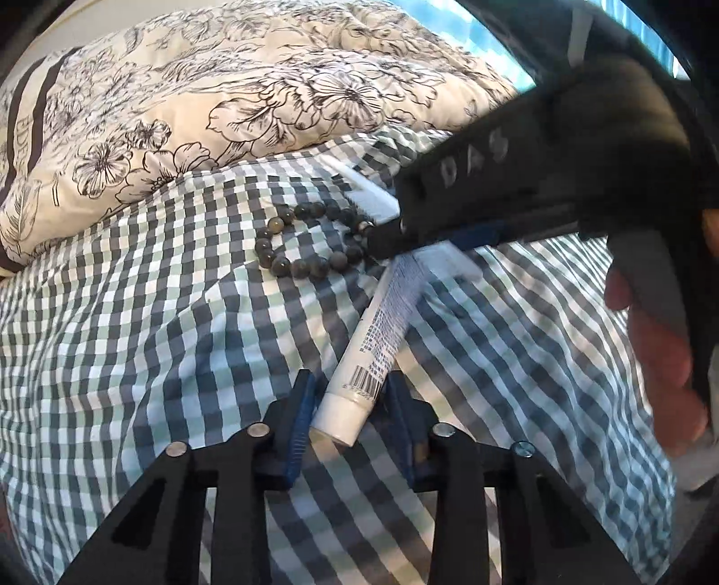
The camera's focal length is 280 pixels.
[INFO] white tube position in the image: column 382, row 333
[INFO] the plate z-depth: Not visible
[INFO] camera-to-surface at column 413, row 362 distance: 5.3 in
